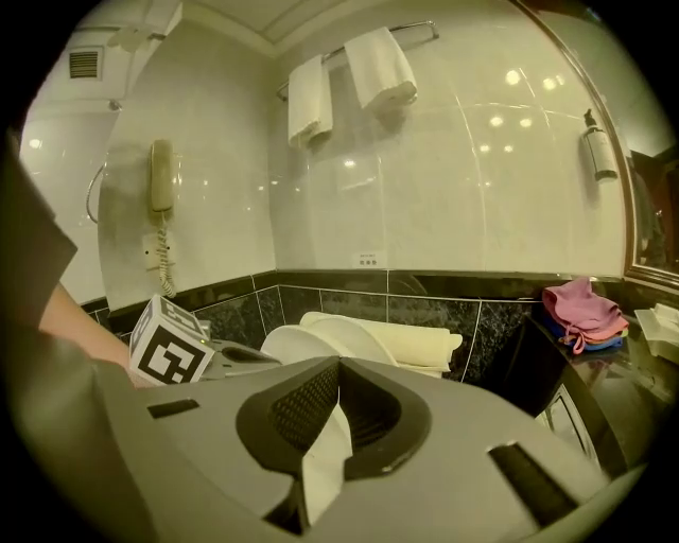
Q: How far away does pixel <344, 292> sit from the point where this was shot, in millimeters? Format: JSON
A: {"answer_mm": 490}
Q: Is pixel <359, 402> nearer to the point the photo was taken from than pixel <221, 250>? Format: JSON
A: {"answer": true}
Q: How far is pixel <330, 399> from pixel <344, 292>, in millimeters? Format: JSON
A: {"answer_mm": 399}
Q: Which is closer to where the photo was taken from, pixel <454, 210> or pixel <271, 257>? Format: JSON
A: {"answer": "pixel <454, 210>"}
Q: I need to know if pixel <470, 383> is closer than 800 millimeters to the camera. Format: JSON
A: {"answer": true}
